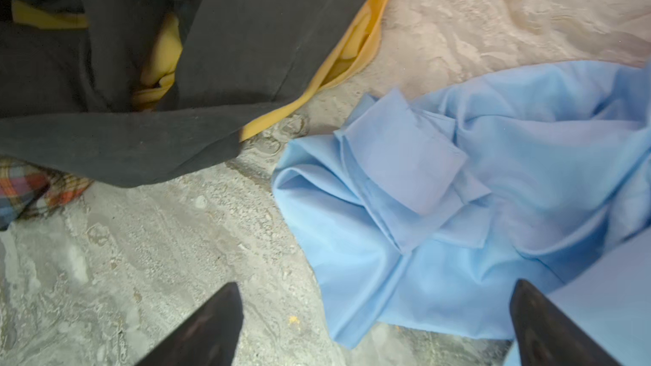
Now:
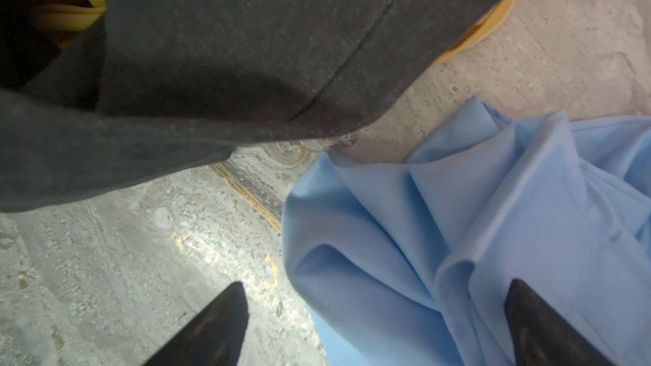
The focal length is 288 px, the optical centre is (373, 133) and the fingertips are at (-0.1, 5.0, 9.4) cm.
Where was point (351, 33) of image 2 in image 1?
[286, 65]
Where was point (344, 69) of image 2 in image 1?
[285, 80]
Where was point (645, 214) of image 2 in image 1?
[452, 126]
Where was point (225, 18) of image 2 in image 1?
[232, 72]
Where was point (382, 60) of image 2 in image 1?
[299, 73]
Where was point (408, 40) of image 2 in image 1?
[307, 63]
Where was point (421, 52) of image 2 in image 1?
[313, 66]
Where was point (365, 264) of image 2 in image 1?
[315, 180]
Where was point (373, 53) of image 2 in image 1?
[295, 71]
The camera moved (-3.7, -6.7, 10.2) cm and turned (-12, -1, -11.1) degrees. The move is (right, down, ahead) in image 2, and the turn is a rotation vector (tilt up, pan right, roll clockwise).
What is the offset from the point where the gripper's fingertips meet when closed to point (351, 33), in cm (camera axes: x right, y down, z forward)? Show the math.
In image 1: (286, 65)
Lens distortion: small
Without the rotation = (286, 65) rotated by (12, 1, 11.1) degrees = (306, -19)
Disparity in y = -19 - 33 = -52 px
Pixels from centre = -19 - 133 = -152 px
Depth = (focal length * move down - pixels from centre * move ahead) / disparity = (288 * (-6.7) - (-152) * 10.2) / (-52) = (-1929.6 - (-1550.4)) / (-52) = -379.2 / (-52) = 7.3 cm
Right of the camera = (x - centre x) * depth / focal length = (351 - 373) * 7.3 / 288 = -0.6 cm
Down from the camera = (y - centre y) * depth / focal length = (33 - 133) * 7.3 / 288 = -2.5 cm
Offset = (right, down, depth) - fingertips = (-0.6, -2.5, 7.3) - (-0.1, 5.0, 9.4) = (-0.5, -7.5, -2.1) cm
Would the fingertips close on that exact spot? no
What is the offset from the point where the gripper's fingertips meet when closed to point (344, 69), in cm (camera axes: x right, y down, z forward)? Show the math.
In image 1: (285, 80)
Lens distortion: small
Without the rotation = (285, 80) rotated by (12, 1, 11.1) degrees = (303, -2)
Disparity in y = -2 - 69 = -71 px
Pixels from centre = -2 - 133 = -135 px
Depth = (focal length * move down - pixels from centre * move ahead) / disparity = (288 * (-6.7) - (-135) * 10.2) / (-71) = (-1929.6 - (-1377)) / (-71) = -552.6 / (-71) = 7.8 cm
Right of the camera = (x - centre x) * depth / focal length = (344 - 373) * 7.8 / 288 = -0.8 cm
Down from the camera = (y - centre y) * depth / focal length = (69 - 133) * 7.8 / 288 = -1.7 cm
Offset = (right, down, depth) - fingertips = (-0.8, -1.7, 7.8) - (-0.1, 5.0, 9.4) = (-0.7, -6.7, -1.6) cm
Would the fingertips close on that exact spot? no
